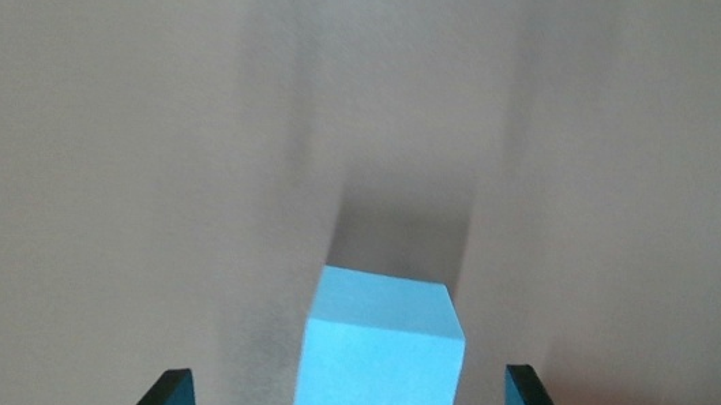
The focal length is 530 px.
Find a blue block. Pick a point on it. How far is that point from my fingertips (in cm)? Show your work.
Where the fingertips would meet: at (350, 377), depth: about 16.4 cm
Blue block: at (383, 340), depth: about 19.6 cm
Ahead = object depth - fingertip depth = 19.6 - 16.4 = 3.2 cm
Right of the fingertips: about 1.0 cm
Down from the fingertips: about -0.2 cm
Total distance = sqrt(ahead^2 + right^2 + down^2) = sqrt(3.2^2 + 1.0^2 + (-0.2)^2) = 3.4 cm
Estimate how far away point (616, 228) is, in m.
0.25
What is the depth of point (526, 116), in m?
0.24
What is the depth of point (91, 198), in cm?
24.2
